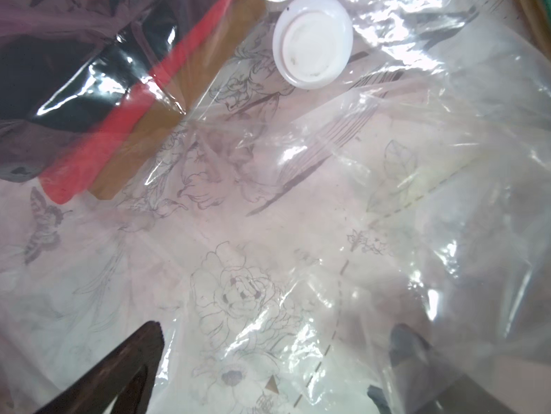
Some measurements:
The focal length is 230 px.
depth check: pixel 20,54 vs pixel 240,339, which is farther pixel 240,339
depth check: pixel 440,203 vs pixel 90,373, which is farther pixel 440,203
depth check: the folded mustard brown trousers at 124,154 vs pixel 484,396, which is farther folded mustard brown trousers at 124,154
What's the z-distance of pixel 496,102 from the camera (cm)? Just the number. 20.2
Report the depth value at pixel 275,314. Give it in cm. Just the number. 23.6
